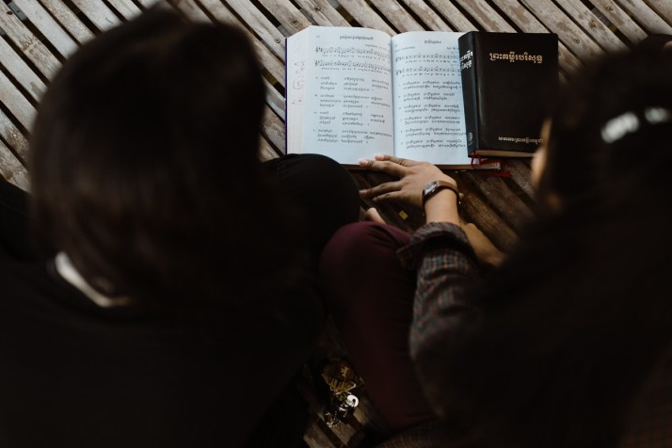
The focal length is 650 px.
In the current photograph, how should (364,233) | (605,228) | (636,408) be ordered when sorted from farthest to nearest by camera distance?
(364,233)
(636,408)
(605,228)

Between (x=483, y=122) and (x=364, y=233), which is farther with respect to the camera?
(x=483, y=122)

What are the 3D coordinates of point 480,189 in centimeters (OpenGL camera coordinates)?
(32, 8, -143)

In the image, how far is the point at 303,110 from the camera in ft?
4.58

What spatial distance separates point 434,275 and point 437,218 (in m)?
0.27

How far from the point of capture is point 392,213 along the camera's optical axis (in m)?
1.39

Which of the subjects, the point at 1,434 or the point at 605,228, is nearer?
the point at 605,228

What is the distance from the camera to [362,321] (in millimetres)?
1105

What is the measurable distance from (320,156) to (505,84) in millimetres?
438

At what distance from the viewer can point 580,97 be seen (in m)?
0.72

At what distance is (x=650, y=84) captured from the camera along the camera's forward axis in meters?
0.68

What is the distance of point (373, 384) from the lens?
1125mm

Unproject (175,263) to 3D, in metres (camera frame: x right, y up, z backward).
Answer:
(-0.17, -0.04, -0.67)

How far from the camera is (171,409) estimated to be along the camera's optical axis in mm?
774

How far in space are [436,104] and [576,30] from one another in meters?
0.42

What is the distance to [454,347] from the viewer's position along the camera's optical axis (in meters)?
0.78

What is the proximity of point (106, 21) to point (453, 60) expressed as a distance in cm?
79

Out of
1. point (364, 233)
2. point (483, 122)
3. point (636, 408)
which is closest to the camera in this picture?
point (636, 408)

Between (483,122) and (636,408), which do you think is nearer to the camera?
(636,408)

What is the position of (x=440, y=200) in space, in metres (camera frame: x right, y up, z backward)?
(0.21, 0.04, -1.26)

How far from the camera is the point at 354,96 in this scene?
1393mm

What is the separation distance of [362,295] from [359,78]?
0.53m

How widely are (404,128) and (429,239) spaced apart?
0.42 m
